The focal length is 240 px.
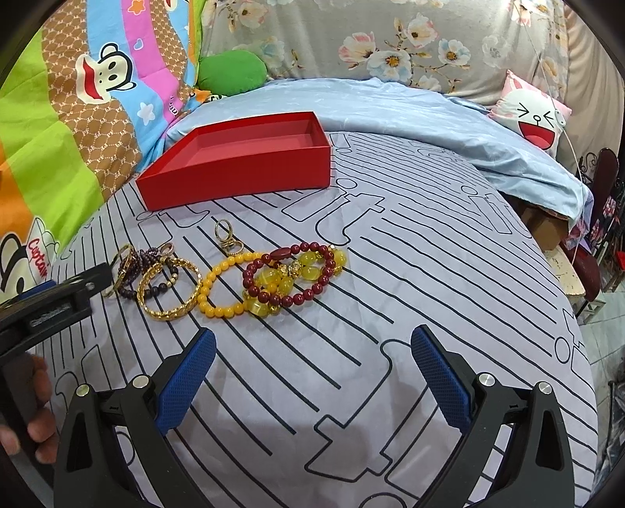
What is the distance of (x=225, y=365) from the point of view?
13.5 centimetres

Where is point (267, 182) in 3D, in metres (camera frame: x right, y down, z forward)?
(-0.052, -0.090, 0.257)

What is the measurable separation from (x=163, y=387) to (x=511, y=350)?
206 millimetres

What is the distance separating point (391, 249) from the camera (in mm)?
199

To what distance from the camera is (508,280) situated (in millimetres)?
167

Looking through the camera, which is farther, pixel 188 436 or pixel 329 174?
pixel 329 174

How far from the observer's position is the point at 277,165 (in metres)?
0.242

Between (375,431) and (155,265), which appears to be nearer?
(375,431)

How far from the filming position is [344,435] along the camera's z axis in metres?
0.104

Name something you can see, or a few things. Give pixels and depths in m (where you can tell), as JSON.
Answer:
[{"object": "textured gold bangle", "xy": [167, 315]}, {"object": "light blue blanket", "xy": [430, 117], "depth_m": 0.491}, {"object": "yellow bead bracelet", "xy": [222, 285]}, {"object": "small ring", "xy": [225, 235]}, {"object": "empty red box", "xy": [242, 156], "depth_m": 0.229}, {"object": "red bead bracelet", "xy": [293, 273]}]

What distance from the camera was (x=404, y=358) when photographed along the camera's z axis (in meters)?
0.134

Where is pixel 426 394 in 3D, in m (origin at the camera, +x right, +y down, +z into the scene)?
(0.066, 0.077, 0.116)

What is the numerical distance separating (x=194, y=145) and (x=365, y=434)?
19.99 inches

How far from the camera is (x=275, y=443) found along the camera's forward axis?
101 mm

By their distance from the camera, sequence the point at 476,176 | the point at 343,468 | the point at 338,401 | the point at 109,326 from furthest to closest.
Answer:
the point at 476,176 > the point at 109,326 > the point at 338,401 > the point at 343,468

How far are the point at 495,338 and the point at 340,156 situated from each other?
1.026ft

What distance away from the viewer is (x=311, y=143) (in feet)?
1.280

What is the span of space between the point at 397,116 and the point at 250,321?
0.531 m
